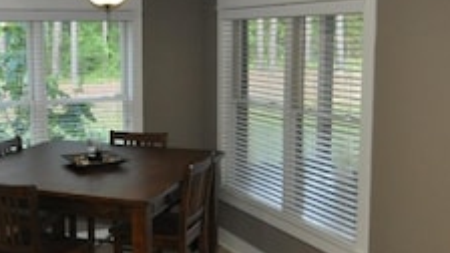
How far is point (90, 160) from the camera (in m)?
3.662
